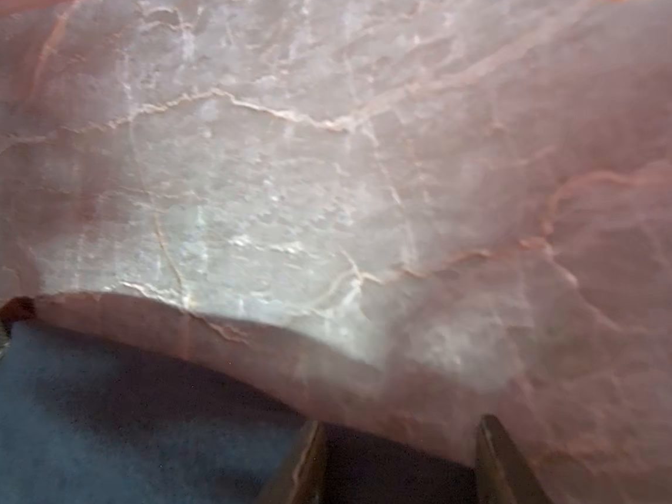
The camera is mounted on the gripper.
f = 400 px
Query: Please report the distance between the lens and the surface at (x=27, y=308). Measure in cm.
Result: 21.0 cm
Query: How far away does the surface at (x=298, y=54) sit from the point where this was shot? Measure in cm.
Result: 13.7 cm
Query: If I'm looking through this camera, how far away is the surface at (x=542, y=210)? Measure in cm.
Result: 9.3 cm
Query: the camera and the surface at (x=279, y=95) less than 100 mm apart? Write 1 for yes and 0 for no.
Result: 0
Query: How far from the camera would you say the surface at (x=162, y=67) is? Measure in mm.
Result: 174 mm
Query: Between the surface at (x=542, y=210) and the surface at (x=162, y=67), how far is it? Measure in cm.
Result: 16.0 cm
